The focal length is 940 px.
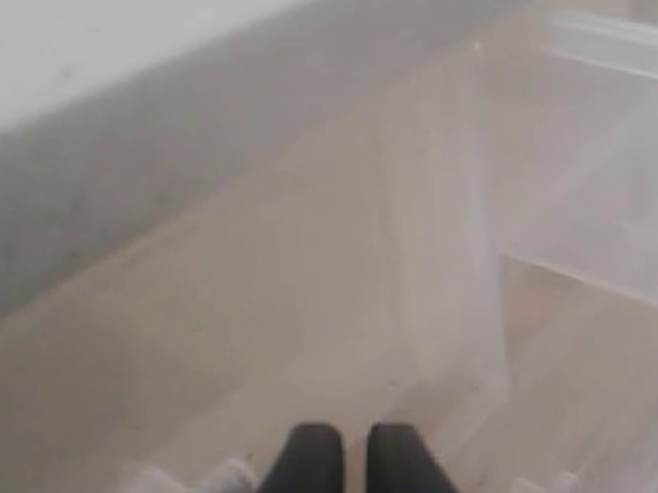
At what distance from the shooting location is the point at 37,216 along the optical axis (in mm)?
88

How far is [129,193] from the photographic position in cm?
9.5

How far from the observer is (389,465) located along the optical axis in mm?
98

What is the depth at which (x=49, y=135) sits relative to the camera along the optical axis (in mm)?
88

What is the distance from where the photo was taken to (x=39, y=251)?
88 millimetres

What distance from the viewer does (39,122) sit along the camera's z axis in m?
0.088

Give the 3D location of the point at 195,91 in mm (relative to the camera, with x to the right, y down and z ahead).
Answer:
(-14, -16, 101)

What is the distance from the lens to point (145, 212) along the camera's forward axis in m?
0.097

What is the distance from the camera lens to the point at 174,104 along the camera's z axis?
0.099 metres

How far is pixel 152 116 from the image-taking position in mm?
97
